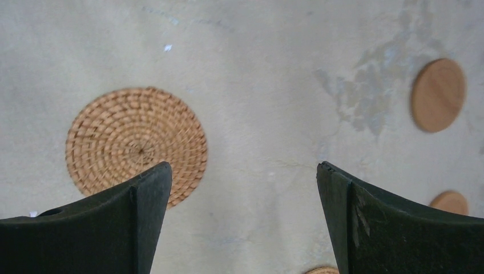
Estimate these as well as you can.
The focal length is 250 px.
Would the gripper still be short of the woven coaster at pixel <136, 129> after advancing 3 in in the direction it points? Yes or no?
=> No.
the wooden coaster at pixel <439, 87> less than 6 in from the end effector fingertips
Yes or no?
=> No.
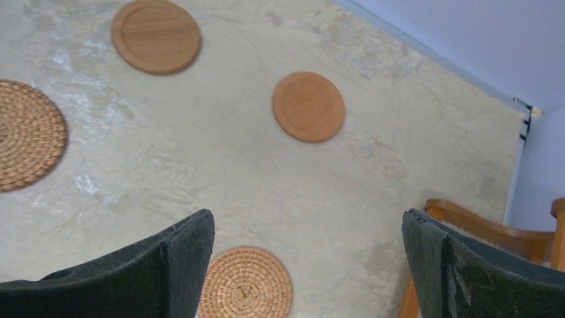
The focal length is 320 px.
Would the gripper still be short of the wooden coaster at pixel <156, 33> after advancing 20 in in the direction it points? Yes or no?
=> No.
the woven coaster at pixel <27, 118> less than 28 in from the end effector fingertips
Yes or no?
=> Yes.
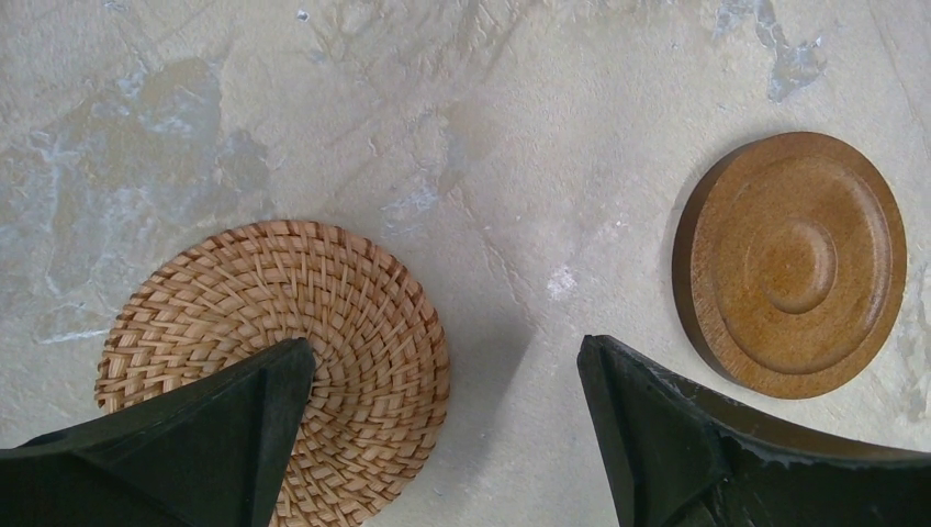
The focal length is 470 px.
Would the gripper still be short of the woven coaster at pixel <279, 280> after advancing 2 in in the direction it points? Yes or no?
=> No.
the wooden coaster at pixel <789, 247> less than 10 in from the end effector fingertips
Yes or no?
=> Yes.
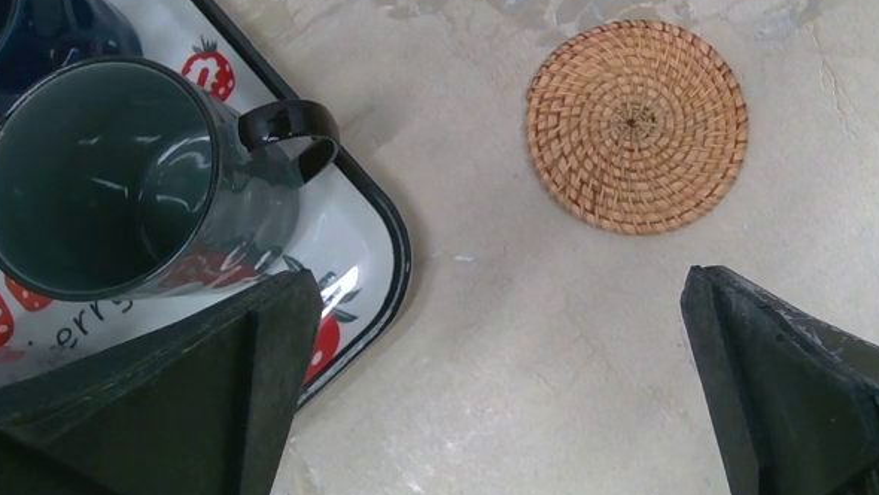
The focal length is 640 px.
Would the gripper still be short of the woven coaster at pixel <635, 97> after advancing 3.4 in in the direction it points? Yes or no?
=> Yes.
